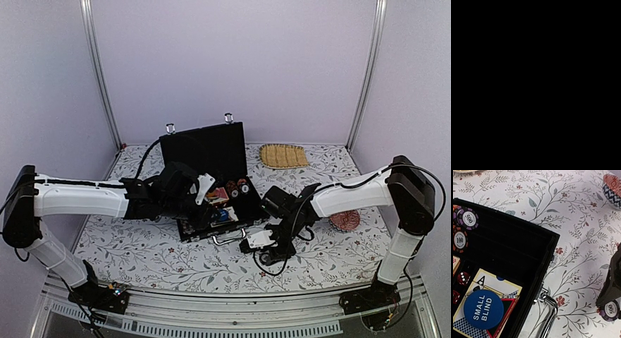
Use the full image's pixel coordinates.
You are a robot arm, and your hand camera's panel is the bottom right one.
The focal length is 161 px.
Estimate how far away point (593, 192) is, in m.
0.347
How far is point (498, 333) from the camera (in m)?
0.186
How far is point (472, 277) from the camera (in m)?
0.218
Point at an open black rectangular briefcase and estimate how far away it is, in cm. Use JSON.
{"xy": [553, 243], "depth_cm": 23.4}
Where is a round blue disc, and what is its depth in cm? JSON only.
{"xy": [483, 307], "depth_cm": 18.5}
